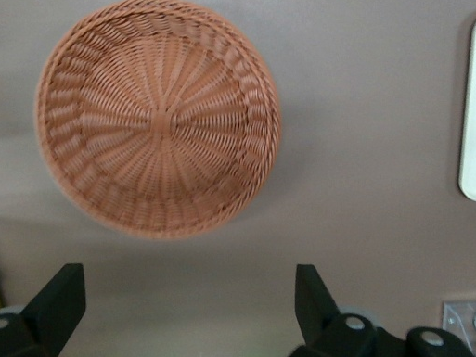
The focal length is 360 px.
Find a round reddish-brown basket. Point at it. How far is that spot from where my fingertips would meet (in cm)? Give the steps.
Where the fingertips would meet: at (192, 270), depth ≈ 16.3 cm
Round reddish-brown basket: at (158, 117), depth ≈ 46.9 cm
Ahead = object depth - fingertip depth = 46.9 - 16.3 = 30.6 cm
Right of the fingertips ≈ -6.8 cm
Down from the fingertips ≈ -10.2 cm
Straight-line distance = √(ahead² + right² + down²) = √(30.6² + (-6.8)² + (-10.2)²) = 33.0 cm
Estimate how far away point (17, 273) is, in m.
0.547
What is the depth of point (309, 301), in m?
0.124
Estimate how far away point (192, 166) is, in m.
0.488
